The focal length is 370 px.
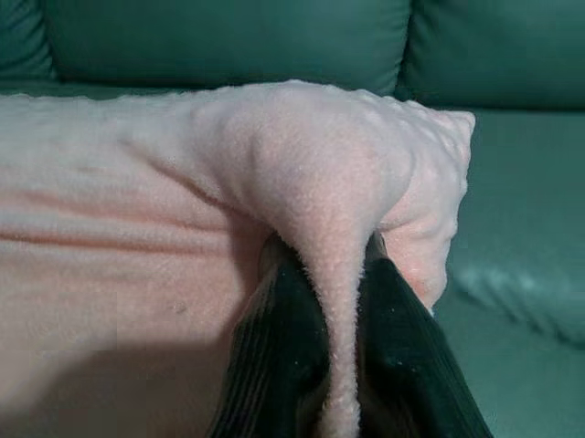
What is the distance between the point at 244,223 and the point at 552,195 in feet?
1.218

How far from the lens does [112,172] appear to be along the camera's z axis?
11.5 centimetres

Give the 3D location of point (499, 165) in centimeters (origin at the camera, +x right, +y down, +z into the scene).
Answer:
(21.8, -5.1, 39.5)

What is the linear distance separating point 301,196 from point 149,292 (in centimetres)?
5.8

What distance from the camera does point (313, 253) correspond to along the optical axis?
0.067 meters

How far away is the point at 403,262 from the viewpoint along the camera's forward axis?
11.0 centimetres

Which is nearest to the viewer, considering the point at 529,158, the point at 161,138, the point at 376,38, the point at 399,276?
the point at 399,276

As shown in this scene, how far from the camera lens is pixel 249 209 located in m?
0.090

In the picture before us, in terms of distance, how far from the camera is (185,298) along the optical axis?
101 millimetres

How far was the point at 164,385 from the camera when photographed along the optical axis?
0.091 m

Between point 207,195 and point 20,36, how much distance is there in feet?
2.031

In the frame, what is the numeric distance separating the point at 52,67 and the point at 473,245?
1.994 ft

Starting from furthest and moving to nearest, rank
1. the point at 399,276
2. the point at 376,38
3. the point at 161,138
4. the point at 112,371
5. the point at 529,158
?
the point at 376,38 > the point at 529,158 > the point at 161,138 > the point at 112,371 > the point at 399,276

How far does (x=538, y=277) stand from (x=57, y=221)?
0.343 meters

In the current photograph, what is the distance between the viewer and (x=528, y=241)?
0.328 meters

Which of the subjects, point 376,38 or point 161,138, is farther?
point 376,38

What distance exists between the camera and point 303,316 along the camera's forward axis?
62 millimetres

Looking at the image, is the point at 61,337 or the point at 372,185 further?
the point at 61,337

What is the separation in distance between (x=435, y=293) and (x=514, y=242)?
0.841ft

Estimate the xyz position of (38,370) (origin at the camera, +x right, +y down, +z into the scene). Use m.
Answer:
(-0.066, 0.041, 0.096)

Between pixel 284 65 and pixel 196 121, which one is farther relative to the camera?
pixel 284 65

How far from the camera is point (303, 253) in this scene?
0.225 ft

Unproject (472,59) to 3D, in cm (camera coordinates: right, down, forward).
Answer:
(21.8, -18.9, 45.4)
